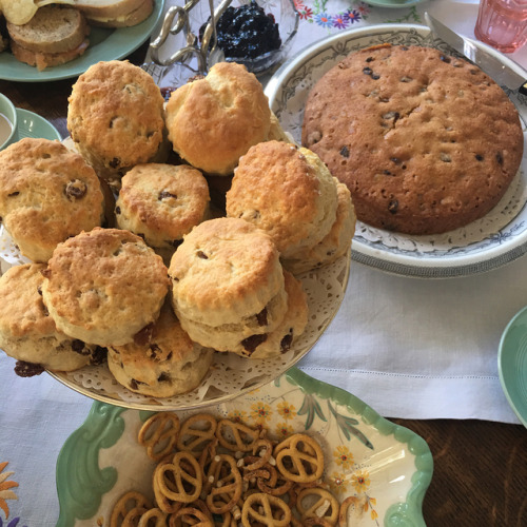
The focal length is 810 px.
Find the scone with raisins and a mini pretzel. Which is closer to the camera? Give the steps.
Scone with raisins: at (117, 118), depth ≈ 46.8 cm
Mini pretzel: at (223, 484), depth ≈ 55.6 cm
Depths: 46.8 < 55.6
Closer to the camera: scone with raisins
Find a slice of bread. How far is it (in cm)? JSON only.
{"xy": [51, 31], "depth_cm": 72.4}
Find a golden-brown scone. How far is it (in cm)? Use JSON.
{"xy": [104, 286], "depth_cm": 43.2}
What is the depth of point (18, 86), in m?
0.74
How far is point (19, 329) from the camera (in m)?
0.45
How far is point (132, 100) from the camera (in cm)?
46.9
